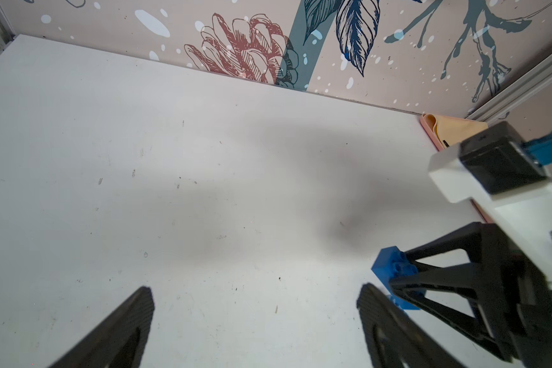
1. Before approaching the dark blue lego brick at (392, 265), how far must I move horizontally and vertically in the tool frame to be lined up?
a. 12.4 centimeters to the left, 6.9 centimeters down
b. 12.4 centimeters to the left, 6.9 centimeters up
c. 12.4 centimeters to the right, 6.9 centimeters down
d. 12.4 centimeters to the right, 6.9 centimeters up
c.
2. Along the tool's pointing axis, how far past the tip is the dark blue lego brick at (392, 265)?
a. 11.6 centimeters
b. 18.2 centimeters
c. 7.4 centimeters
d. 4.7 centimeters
c.
